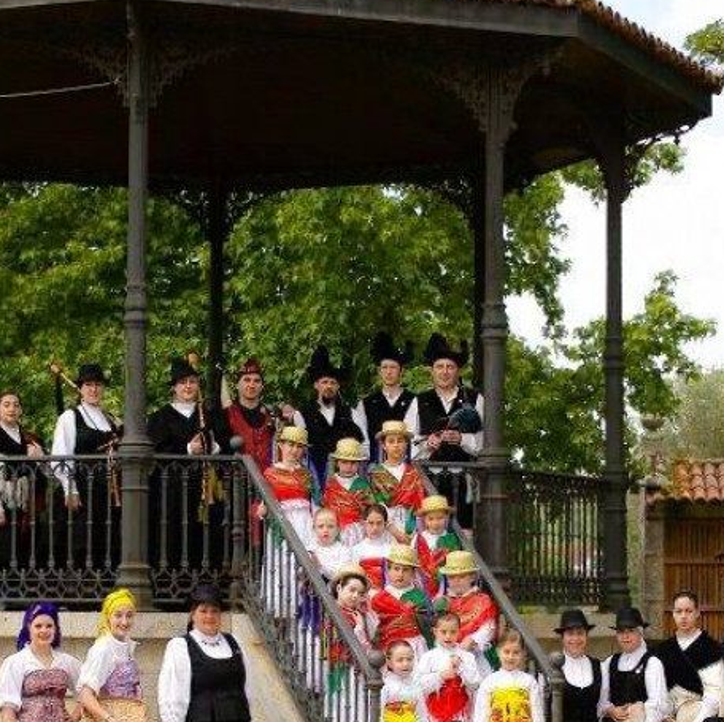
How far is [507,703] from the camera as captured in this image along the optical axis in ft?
42.6

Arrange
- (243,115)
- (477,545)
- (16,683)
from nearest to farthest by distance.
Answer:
(16,683) < (477,545) < (243,115)

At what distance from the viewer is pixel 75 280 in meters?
27.3

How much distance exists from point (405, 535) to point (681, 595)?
189 centimetres

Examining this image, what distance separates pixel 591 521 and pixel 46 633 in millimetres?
5228

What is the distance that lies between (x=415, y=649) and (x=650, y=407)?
50.7ft

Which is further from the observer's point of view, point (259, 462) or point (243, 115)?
point (243, 115)

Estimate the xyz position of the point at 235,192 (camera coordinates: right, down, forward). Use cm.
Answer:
(-117, -155, 2078)

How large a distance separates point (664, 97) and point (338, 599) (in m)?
5.31

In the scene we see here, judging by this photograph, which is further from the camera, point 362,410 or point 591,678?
point 362,410

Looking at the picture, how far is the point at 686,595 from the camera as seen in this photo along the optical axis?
538 inches

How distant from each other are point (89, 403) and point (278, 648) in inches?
99.7

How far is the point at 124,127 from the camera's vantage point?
1878 cm

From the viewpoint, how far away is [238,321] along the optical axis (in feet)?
88.2

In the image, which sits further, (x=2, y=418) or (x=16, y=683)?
(x=2, y=418)

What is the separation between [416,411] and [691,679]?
3.45 metres

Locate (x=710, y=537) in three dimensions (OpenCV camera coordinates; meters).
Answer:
(5.52, 2.79, 35.36)

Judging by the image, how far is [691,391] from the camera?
2975 inches

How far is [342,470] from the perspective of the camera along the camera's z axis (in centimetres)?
1476

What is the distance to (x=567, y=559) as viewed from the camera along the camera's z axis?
54.1 ft

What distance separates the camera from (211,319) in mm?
20244

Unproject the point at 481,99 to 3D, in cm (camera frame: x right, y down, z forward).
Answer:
(82, -178, 1534)

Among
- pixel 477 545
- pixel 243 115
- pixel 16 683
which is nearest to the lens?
pixel 16 683
